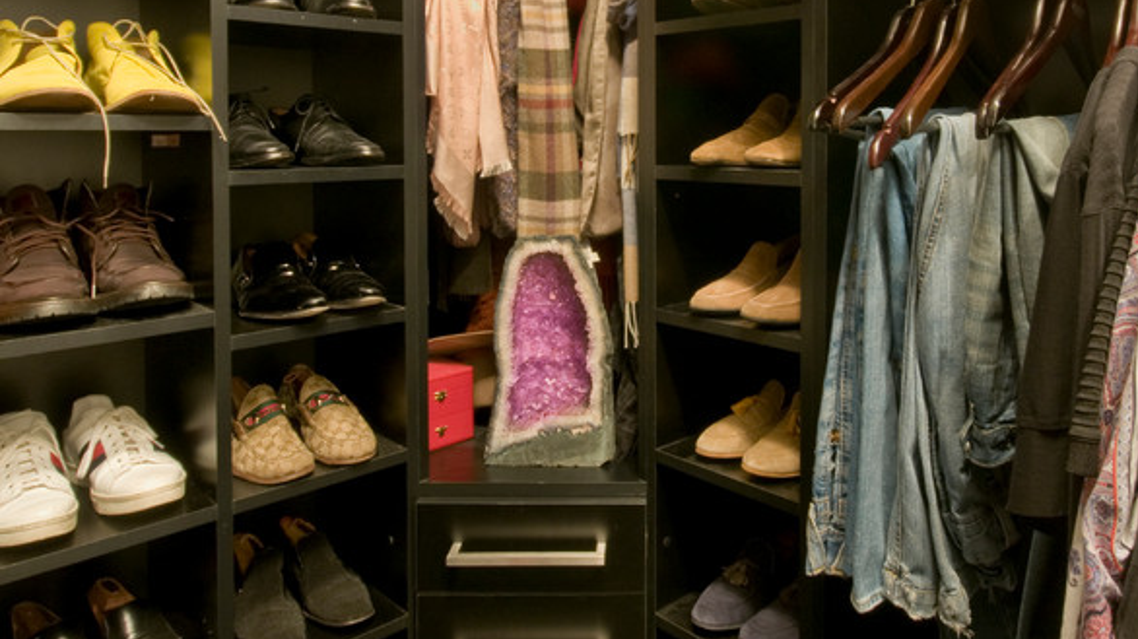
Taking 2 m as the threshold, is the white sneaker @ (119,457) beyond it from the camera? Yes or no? no
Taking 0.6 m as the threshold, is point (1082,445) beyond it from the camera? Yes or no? yes
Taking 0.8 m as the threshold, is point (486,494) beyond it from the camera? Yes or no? yes
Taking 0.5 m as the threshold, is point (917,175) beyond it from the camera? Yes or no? yes
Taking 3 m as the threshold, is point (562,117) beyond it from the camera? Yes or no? no
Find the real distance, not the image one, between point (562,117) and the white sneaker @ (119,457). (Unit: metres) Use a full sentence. In the real scene, point (562,117) and the white sneaker @ (119,457) are separated by 0.736 m, point to point.
